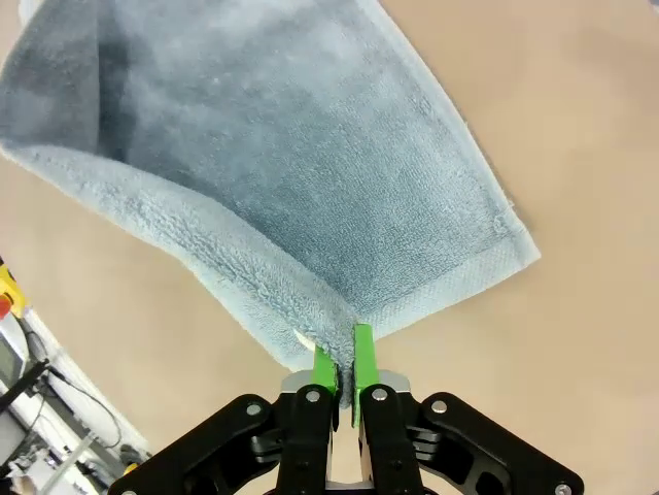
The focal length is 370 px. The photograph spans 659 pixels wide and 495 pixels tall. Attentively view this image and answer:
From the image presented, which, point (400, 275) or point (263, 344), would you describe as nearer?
point (400, 275)

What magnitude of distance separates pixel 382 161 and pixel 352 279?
0.072 m

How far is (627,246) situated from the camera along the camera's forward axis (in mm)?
172

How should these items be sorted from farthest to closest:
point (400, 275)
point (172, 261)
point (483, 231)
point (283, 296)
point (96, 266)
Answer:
point (96, 266), point (172, 261), point (400, 275), point (483, 231), point (283, 296)

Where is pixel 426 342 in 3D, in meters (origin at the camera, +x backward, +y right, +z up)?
(-0.229, 0.062, -0.057)

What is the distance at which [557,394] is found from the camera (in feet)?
0.729

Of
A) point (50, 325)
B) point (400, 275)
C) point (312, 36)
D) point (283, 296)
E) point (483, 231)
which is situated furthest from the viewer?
point (50, 325)

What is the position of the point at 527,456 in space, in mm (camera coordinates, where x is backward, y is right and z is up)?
(-73, 48, -49)

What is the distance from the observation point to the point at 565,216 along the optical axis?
0.177 meters

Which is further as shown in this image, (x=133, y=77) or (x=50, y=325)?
(x=50, y=325)

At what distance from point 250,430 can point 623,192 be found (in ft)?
0.707

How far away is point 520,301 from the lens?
7.98 inches

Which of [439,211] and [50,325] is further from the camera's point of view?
[50,325]

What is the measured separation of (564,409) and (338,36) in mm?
294

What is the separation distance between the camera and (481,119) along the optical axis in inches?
6.70

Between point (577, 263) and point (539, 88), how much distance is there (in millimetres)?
102

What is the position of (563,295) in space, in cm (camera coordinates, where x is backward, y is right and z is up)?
(-19.4, 14.1, -2.5)

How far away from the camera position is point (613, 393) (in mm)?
212

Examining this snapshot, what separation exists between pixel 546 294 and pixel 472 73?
13.3 centimetres

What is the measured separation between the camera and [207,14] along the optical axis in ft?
0.578

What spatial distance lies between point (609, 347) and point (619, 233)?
83mm

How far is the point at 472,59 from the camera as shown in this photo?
159 mm

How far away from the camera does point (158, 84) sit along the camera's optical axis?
0.199m
